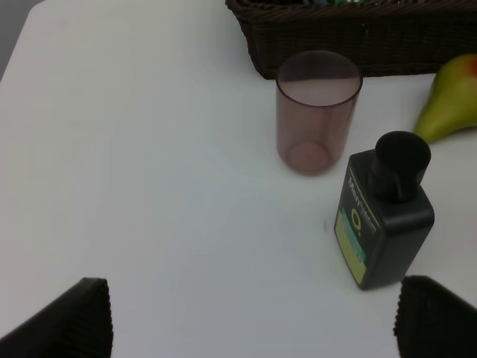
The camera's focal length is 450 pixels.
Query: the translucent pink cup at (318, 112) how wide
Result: 62 millimetres, roughly.
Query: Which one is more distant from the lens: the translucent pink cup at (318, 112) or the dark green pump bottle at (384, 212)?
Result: Farther: the translucent pink cup
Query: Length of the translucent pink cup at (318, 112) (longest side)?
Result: 106 millimetres, roughly.
